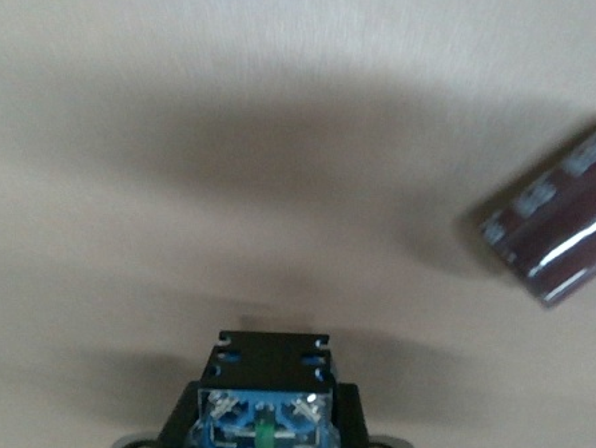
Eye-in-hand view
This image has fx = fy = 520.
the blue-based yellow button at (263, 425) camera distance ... 131mm
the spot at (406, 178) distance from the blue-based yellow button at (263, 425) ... 79mm
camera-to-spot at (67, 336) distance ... 171mm
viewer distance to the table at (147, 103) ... 150mm
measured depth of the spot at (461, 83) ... 145mm
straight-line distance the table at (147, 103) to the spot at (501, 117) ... 102mm
